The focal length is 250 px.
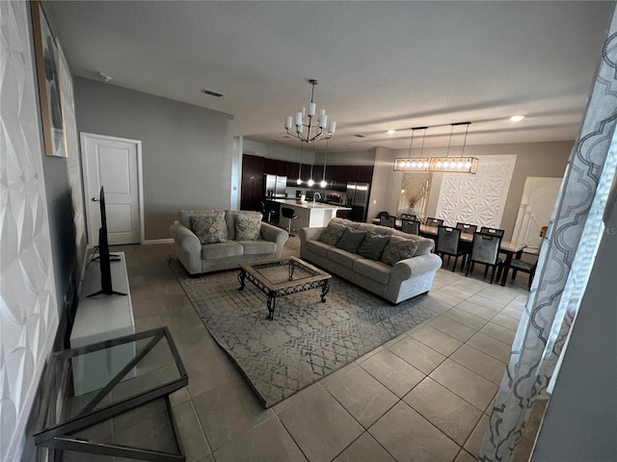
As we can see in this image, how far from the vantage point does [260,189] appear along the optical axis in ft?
29.9

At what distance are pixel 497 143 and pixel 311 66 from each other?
5.27 meters

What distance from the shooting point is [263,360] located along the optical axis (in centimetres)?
211

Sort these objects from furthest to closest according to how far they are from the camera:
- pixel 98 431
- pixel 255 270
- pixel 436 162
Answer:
1. pixel 436 162
2. pixel 255 270
3. pixel 98 431

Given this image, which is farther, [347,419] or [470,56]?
[470,56]

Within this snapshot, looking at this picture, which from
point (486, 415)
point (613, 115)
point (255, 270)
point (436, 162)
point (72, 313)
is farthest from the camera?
point (436, 162)

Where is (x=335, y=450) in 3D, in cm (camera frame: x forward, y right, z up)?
(147, 16, -130)

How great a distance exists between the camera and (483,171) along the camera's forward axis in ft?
19.8

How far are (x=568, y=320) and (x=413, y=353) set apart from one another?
133 centimetres

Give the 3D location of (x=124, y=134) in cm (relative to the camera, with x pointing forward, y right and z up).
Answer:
(436, -321, 169)

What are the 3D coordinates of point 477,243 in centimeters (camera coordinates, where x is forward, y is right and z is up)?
(452, 306, -22)

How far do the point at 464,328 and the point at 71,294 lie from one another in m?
3.95

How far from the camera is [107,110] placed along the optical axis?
164 inches

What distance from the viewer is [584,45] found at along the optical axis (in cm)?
196

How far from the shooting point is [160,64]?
123 inches

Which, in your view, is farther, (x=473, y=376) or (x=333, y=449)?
(x=473, y=376)

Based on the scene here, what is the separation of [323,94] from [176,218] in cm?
374

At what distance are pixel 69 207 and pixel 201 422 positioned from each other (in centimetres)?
225

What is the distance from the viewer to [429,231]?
5.48 m

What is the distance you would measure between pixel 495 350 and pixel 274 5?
12.2ft

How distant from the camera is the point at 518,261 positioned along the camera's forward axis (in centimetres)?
457

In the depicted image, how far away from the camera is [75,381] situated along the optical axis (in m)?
1.51
